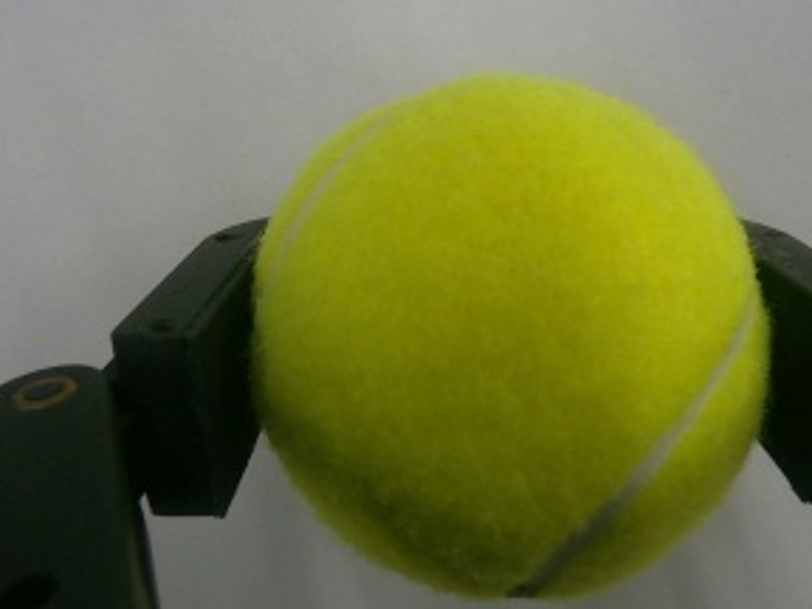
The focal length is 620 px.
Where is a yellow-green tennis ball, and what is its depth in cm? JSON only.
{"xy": [511, 328], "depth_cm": 6.5}
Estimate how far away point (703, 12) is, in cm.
12.2
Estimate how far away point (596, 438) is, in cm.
6.3
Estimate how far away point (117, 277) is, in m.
0.13
